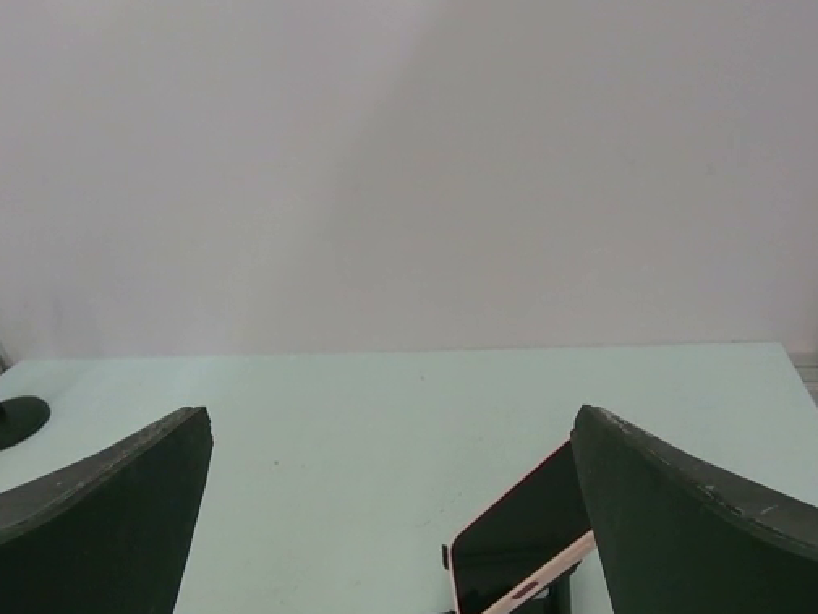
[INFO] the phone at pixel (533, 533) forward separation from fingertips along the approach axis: 2.9 inches
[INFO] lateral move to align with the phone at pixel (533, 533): 3.4 inches right
